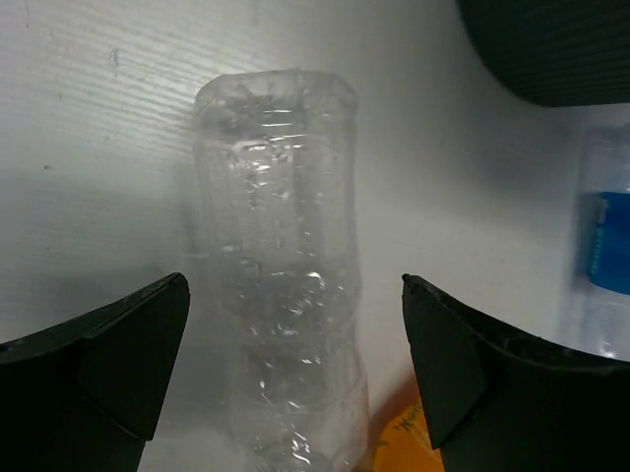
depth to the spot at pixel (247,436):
206 mm
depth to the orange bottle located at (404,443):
205 mm
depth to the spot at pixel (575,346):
287 mm
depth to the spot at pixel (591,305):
285 mm
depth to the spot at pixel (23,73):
146 mm
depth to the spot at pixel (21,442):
67 mm
